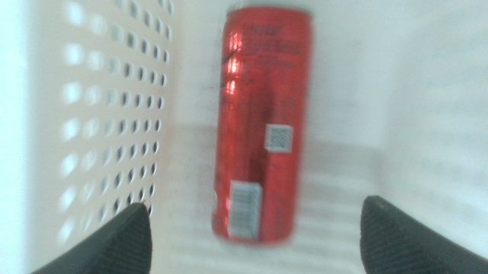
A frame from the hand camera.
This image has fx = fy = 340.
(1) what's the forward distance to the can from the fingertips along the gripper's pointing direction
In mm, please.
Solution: 89
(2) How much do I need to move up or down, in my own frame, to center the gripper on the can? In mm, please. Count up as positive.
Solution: 10
